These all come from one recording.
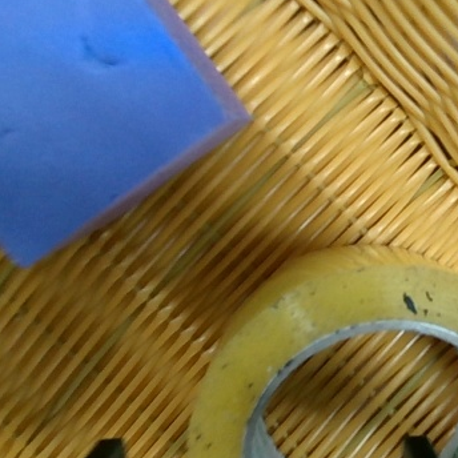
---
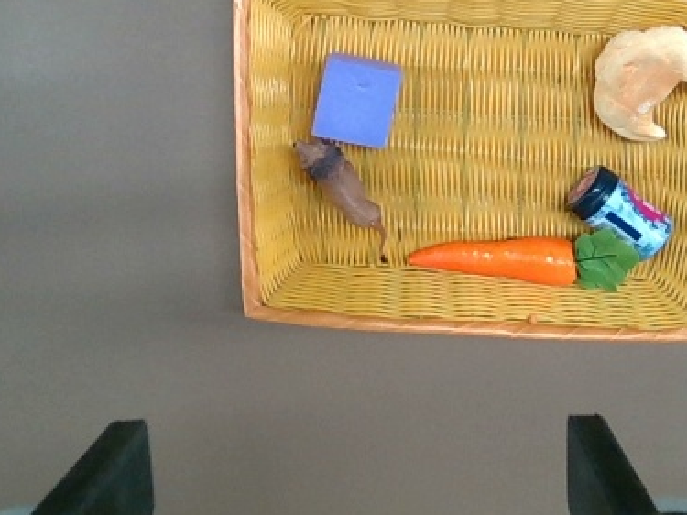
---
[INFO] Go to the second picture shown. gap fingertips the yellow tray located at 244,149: 41.8 cm
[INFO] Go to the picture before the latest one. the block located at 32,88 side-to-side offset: 4.7 cm left
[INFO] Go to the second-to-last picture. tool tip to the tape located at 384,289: 6.9 cm
